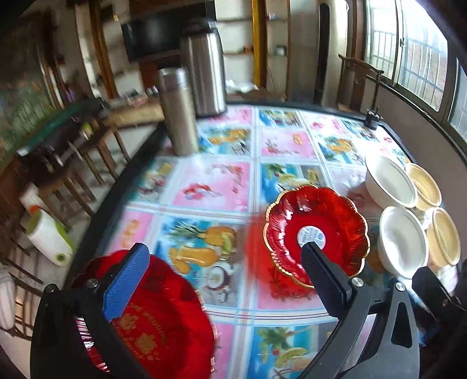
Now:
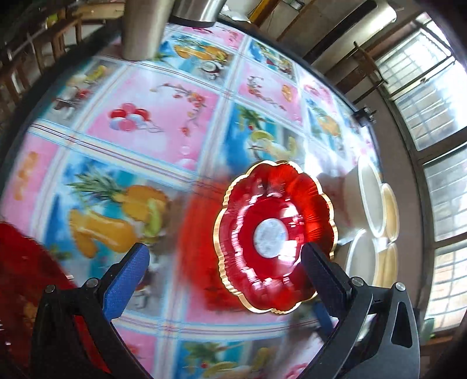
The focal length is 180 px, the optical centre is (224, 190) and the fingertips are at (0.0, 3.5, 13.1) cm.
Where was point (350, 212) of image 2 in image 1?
[379, 201]
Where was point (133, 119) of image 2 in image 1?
[200, 192]
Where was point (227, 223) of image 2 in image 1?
[273, 234]
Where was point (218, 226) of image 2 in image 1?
[266, 237]
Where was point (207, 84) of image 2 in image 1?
[240, 158]
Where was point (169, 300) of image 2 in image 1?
[243, 294]
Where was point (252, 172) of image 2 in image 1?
[281, 199]
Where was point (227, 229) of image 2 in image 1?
[273, 238]
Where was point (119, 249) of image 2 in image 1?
[206, 264]
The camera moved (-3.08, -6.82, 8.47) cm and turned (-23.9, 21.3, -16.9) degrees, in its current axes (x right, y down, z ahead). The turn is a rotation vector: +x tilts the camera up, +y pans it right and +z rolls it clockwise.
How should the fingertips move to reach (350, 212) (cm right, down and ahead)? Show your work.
Same point in image 1: (379, 201)
Lens distortion: too large to triangulate
Depth by eye ~ 24.3 cm
Right of the camera ~ 20.9 cm
Down from the camera ~ 3.6 cm
Offset = (right, down, depth) - fingertips = (20.9, 3.6, 24.3) - (0.0, 3.5, 13.1) = (20.9, 0.1, 11.2) cm
Between the fingers? no
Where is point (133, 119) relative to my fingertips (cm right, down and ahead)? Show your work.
Same point in image 1: (200, 192)
Lens distortion: too large to triangulate
Depth by eye ~ 16.3 cm
Right of the camera ~ -9.7 cm
Down from the camera ~ -7.6 cm
Offset = (right, down, depth) - fingertips = (-9.7, -7.6, 16.3) - (0.0, 3.5, 13.1) = (-9.7, -11.1, 3.2) cm
Between the fingers? no
